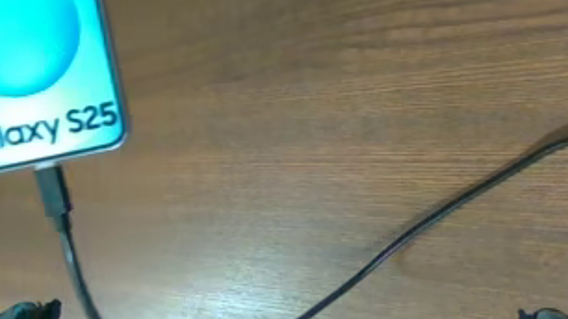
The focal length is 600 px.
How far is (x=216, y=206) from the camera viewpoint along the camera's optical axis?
1.537 ft

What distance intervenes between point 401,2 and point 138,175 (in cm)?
28.0

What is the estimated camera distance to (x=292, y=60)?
41.9 centimetres

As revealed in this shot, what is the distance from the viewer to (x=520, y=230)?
1.067 feet

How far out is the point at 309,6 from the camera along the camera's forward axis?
0.41 m

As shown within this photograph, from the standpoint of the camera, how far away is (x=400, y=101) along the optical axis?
1.206 ft

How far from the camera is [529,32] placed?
31.9cm

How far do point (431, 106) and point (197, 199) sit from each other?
209 mm

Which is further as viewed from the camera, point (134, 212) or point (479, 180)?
point (134, 212)

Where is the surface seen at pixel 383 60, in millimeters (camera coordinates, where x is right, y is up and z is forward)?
(62, 62, 374)

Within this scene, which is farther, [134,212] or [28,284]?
[28,284]

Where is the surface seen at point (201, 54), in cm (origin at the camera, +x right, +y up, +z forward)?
(-6.6, 8.4, 47.6)

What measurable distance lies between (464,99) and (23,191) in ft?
1.63

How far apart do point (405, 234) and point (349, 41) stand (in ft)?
0.42

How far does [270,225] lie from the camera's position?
435 millimetres

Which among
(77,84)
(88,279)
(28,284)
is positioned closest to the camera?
(77,84)

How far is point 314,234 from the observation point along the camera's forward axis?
410 millimetres

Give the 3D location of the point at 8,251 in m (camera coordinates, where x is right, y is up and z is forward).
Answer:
(-0.307, -0.102, 0.674)

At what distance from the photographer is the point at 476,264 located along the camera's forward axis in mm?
341

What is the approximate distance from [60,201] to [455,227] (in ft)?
0.71

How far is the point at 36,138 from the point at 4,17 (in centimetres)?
4.6

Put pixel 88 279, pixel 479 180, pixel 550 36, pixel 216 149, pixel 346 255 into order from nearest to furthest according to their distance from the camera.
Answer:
pixel 550 36 → pixel 479 180 → pixel 346 255 → pixel 216 149 → pixel 88 279

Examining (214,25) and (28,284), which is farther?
(28,284)
